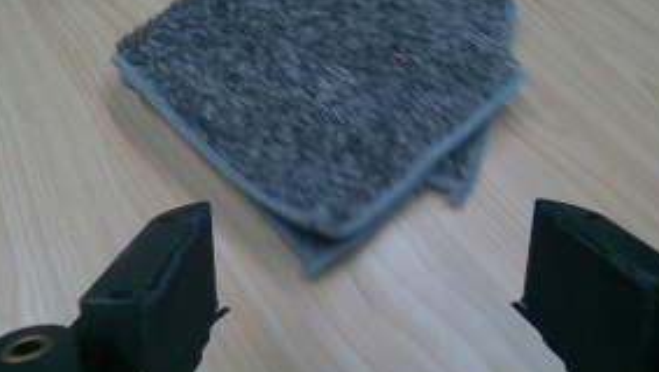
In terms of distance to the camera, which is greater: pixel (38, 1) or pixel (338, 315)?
pixel (38, 1)
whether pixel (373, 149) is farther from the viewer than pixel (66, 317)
yes
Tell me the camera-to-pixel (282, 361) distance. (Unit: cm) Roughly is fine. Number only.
17
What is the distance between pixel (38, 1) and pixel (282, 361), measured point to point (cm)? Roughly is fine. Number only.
23
